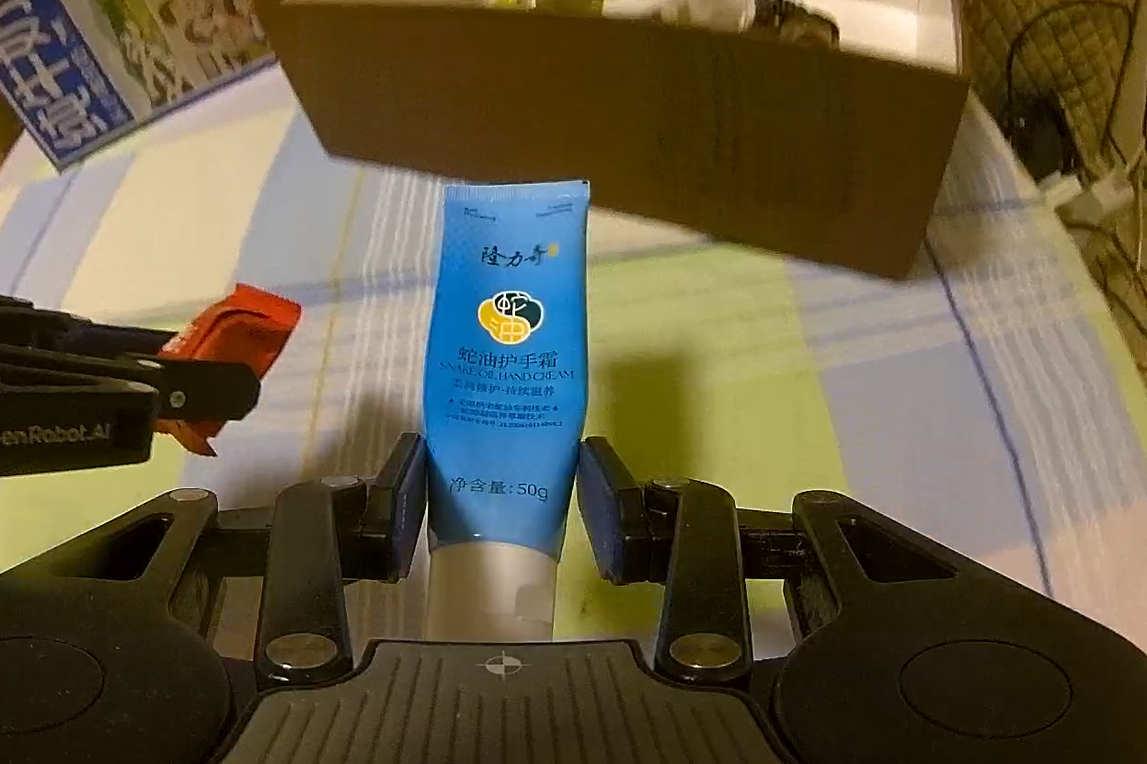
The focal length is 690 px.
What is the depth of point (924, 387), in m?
0.248
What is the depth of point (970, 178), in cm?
30.6
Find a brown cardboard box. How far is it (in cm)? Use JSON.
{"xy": [751, 139], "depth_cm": 26.0}
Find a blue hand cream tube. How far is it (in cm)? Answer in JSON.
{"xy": [506, 342], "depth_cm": 15.9}
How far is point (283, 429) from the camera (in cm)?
30.8
